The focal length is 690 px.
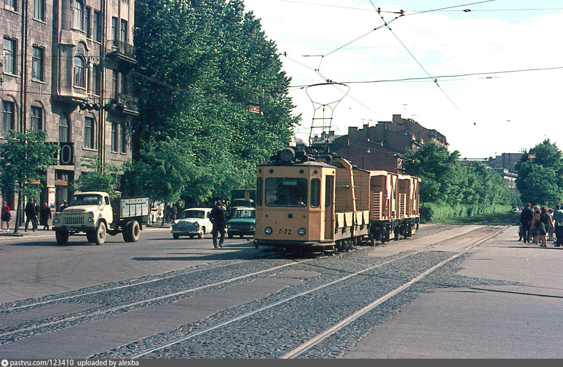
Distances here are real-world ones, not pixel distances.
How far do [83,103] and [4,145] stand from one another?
39.7 feet

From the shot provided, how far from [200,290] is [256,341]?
4897 millimetres

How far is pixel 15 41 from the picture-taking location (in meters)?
38.1

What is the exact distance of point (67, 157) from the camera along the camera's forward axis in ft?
135

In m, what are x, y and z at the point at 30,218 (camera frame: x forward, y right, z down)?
(34.31, -12.46, 1.75)

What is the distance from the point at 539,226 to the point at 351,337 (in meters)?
24.2

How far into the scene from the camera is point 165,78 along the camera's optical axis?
162 feet

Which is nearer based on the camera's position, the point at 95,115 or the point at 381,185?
the point at 381,185

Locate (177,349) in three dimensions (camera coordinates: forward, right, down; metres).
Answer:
(7.41, -1.12, 1.78)

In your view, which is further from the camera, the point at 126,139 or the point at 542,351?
the point at 126,139

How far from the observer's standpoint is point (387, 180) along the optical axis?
28.2 meters

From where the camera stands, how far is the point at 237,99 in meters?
56.1

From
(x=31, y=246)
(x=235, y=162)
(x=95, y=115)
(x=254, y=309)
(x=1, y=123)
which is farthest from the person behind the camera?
(x=235, y=162)

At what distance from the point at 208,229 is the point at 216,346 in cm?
2668

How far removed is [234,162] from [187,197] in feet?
15.6

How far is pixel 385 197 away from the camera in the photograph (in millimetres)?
27828

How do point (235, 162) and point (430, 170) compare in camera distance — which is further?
point (430, 170)

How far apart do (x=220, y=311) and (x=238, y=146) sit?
47215 millimetres

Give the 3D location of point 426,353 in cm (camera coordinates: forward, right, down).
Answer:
(720, 151, 177)

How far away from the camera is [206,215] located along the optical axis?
111 feet

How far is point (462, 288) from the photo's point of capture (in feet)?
44.3

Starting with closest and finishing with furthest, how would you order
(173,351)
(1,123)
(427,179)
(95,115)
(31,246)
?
(173,351) → (31,246) → (1,123) → (95,115) → (427,179)

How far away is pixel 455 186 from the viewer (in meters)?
70.7
